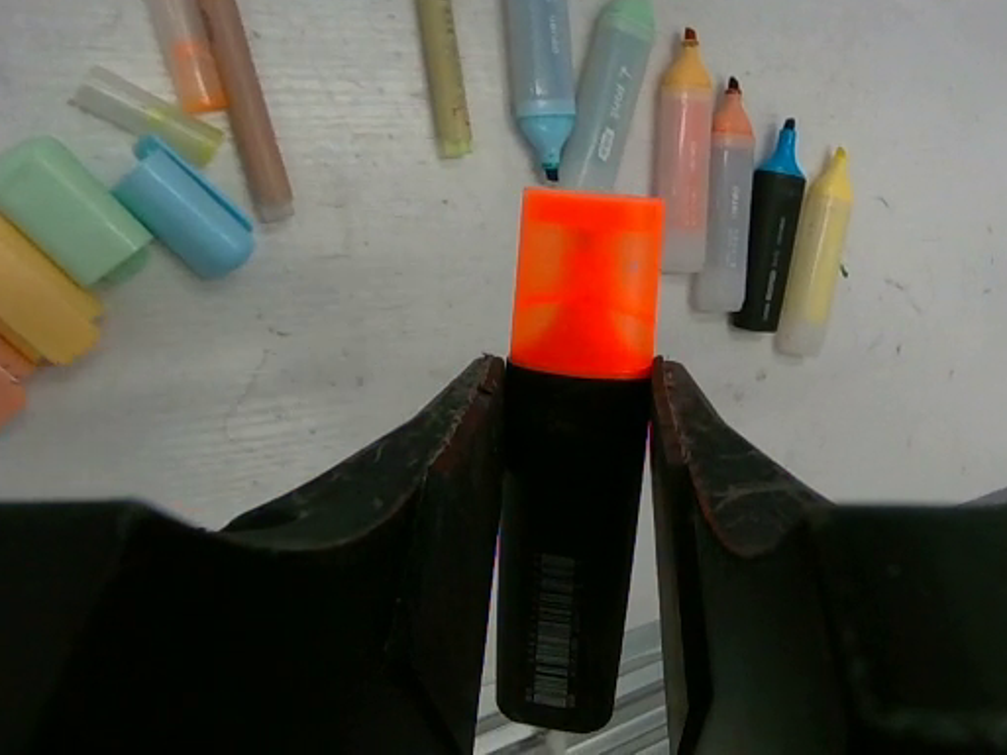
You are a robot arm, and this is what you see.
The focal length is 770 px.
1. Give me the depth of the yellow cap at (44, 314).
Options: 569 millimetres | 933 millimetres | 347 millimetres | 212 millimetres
212 millimetres
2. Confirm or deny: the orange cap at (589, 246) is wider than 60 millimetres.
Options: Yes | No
No
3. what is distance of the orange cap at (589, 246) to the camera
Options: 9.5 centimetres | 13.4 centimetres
13.4 centimetres
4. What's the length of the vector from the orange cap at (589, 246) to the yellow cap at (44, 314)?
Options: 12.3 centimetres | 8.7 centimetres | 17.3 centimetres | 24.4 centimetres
17.3 centimetres
